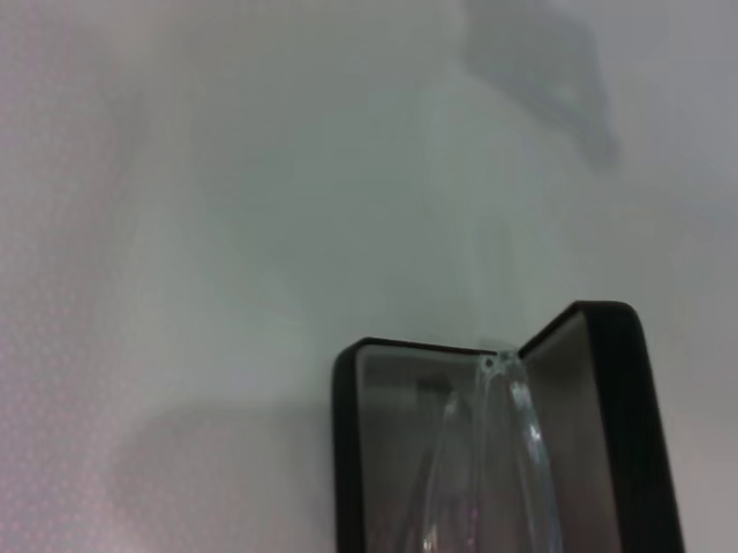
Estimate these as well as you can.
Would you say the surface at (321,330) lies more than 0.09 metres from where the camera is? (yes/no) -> Yes.
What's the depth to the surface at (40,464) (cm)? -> ~17.7 centimetres.
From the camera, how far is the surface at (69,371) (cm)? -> ~18.7 centimetres.
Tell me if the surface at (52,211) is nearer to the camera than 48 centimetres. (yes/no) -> Yes.
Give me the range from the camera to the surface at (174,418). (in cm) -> ~19.6 centimetres.
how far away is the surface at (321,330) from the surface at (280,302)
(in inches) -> ~0.6 inches.
